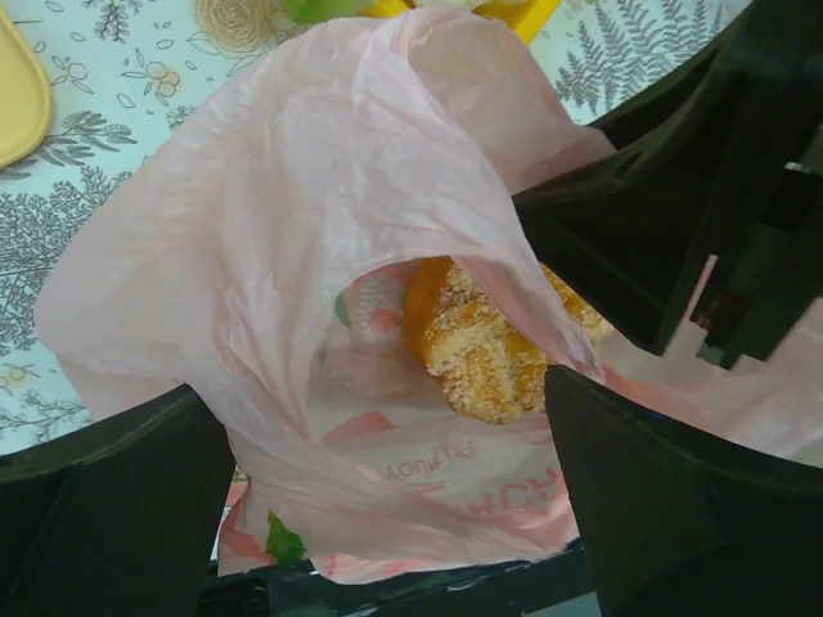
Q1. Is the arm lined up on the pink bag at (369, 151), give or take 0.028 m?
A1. no

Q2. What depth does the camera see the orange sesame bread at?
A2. 0.280 m

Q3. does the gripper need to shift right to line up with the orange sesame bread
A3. yes

